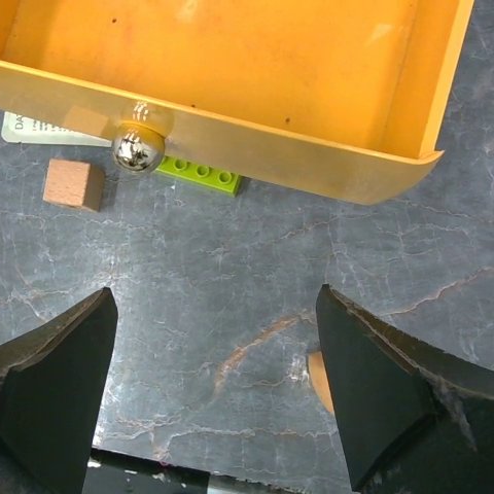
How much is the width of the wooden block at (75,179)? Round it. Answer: 4 cm
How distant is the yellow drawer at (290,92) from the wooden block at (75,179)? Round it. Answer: 16 cm
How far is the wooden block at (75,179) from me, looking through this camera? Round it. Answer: 30 cm
